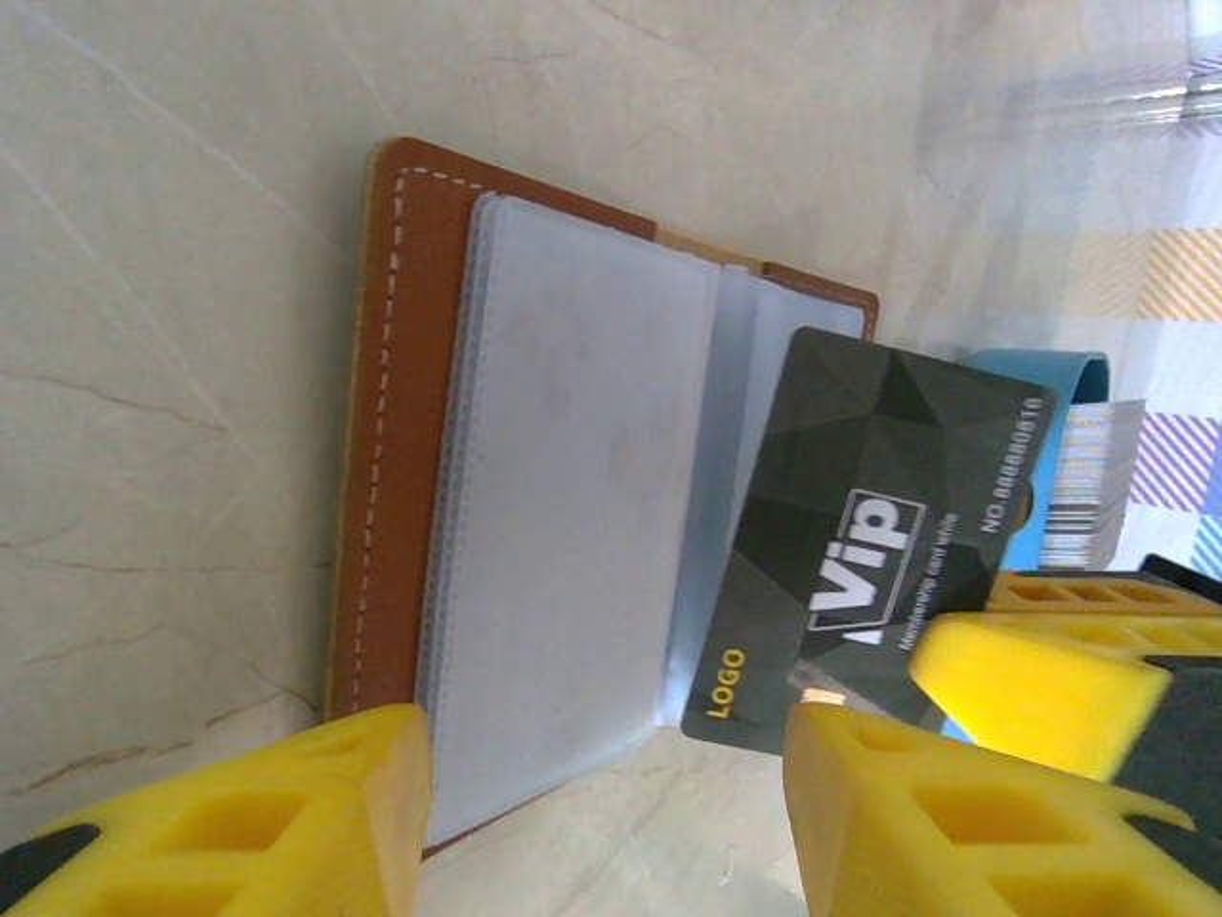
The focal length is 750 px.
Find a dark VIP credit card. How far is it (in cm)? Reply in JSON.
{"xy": [884, 507], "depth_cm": 14.4}
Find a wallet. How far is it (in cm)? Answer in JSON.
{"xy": [566, 367], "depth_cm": 11.5}
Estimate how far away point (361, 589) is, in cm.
9.8
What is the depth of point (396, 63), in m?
0.10
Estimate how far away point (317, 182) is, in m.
0.09
